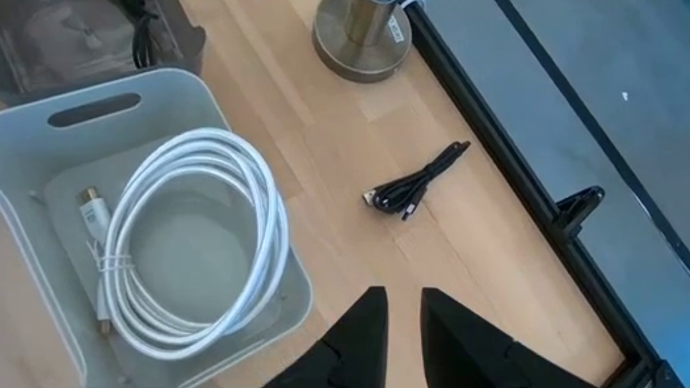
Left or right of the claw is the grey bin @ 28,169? left
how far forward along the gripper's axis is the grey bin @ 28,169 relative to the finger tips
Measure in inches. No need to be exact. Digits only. 7
